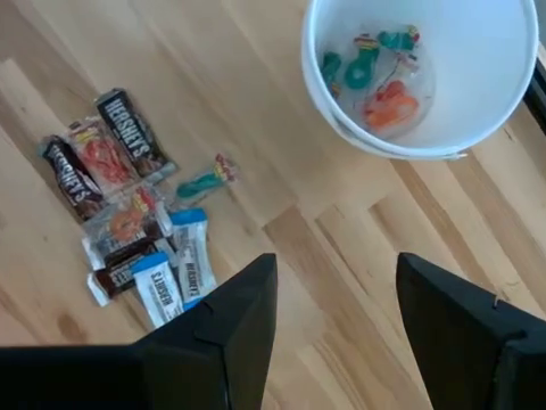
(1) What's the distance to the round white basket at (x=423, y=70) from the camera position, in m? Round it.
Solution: 0.32
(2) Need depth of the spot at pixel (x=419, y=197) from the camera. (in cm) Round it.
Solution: 34
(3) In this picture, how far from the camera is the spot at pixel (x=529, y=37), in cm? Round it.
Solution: 22
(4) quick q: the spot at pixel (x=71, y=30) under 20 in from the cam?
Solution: yes
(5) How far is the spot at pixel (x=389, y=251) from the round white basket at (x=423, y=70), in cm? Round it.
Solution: 17
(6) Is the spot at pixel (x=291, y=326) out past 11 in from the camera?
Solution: yes
